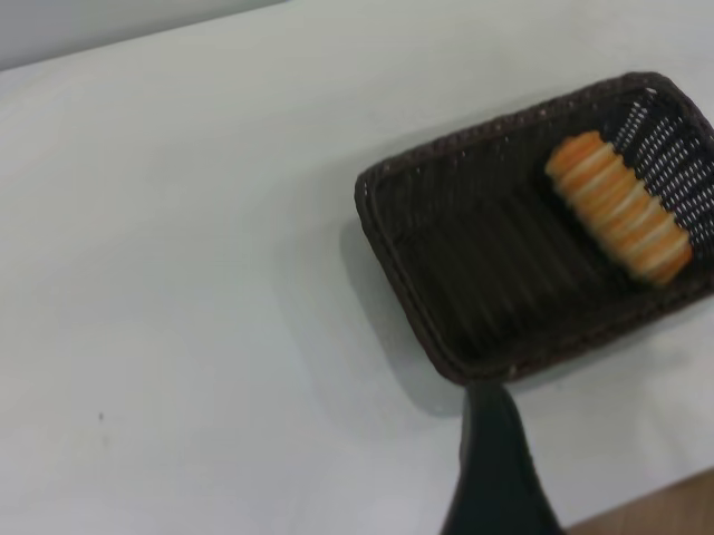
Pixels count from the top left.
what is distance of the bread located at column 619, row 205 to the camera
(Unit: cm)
roughly 57.5 centimetres
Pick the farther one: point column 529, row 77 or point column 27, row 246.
point column 529, row 77
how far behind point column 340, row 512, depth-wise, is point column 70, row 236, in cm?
roughly 8.0 centimetres
